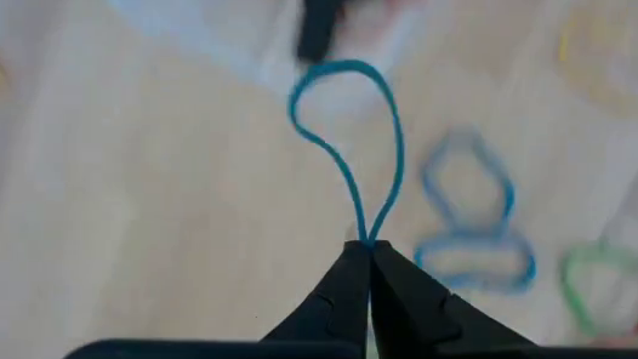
Could you tell me how far apart the spot at <599, 32> and the spot at <620, 343> really are? Reply in plain English.
The straight-line distance between the spot at <599, 32> and the spot at <620, 343> is 0.191 metres.
distance camera the spot at <315, 167>
Reply in plain English.
From the look of it, the spot at <315, 167> is 0.254 metres from the camera.
What's the spatial distance between the spot at <403, 137> and the spot at <417, 114>? Reply in plain English.
The actual distance between the spot at <403, 137> and the spot at <417, 114> is close to 0.017 metres.
How far into the scene is the spot at <409, 12>, counting from the camera? Reply in plain English.
The camera sees the spot at <409, 12> at a depth of 0.239 metres.
